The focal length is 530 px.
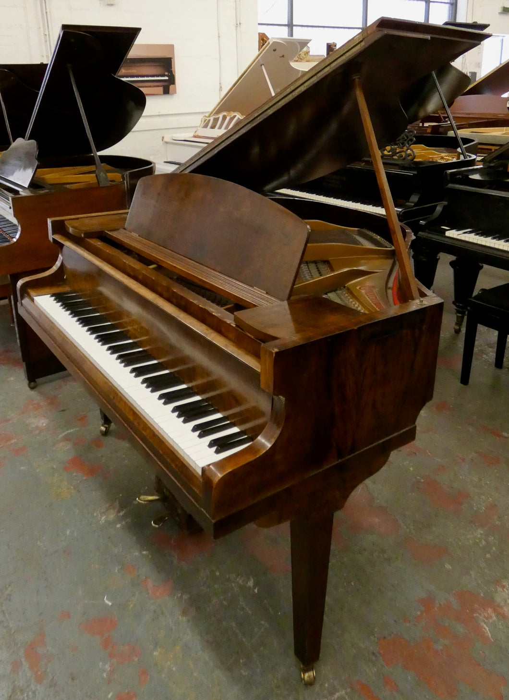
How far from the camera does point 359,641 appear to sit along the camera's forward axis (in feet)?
5.33

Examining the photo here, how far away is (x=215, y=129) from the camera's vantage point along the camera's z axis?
5.13 meters

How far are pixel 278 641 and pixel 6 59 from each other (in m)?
5.46

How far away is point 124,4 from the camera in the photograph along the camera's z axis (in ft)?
18.0

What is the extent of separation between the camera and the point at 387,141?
2438mm

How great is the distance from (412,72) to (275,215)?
744mm

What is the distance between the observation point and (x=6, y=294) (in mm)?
3311

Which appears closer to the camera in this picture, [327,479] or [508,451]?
[327,479]

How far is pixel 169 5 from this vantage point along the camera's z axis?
5.82 meters

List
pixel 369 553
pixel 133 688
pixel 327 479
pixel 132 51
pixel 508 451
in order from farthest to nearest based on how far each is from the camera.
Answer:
pixel 132 51
pixel 508 451
pixel 369 553
pixel 133 688
pixel 327 479

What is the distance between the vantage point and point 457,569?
188 centimetres

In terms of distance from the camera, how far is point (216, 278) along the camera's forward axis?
152 centimetres

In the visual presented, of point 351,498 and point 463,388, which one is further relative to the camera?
point 463,388

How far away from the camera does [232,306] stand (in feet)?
4.85

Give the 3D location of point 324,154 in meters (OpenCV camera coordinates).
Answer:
(0.29, -0.81, 2.20)

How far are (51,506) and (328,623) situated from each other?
1.20 meters

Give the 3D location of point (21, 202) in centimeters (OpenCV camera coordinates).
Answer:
(-122, -78, 279)

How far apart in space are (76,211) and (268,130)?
1604 millimetres

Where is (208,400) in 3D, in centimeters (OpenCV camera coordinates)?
(-12, 13, 140)

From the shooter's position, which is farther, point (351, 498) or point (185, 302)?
point (351, 498)

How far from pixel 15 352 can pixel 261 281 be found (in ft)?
8.30

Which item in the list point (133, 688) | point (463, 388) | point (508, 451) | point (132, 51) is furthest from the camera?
point (132, 51)

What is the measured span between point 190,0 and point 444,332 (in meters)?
4.88
